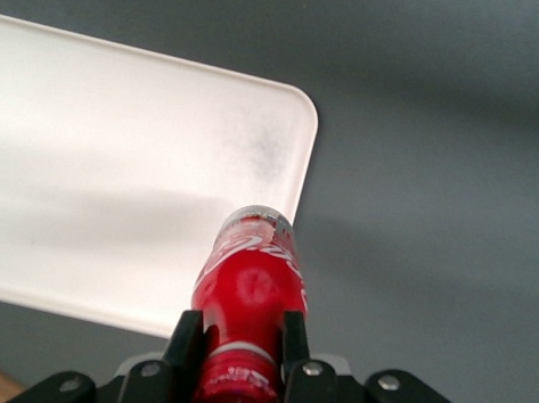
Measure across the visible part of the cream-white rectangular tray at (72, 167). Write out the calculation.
True size ≈ 27.3 cm
Opposite edges: (53, 311), (119, 44)
Apparent size = √((119 − 53)² + (311 − 44)²) = 275 px
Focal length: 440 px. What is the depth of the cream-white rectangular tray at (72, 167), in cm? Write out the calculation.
Distance = focal length × true size ÷ apparent size = 440 × 27.3 ÷ 275 = 43.7 cm
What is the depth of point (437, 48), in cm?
40.8
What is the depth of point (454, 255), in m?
0.440
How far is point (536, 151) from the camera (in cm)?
42.5
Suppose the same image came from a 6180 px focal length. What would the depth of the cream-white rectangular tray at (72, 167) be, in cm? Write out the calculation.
Distance = focal length × true size ÷ apparent size = 6180 × 27.3 ÷ 275 = 613.5 cm
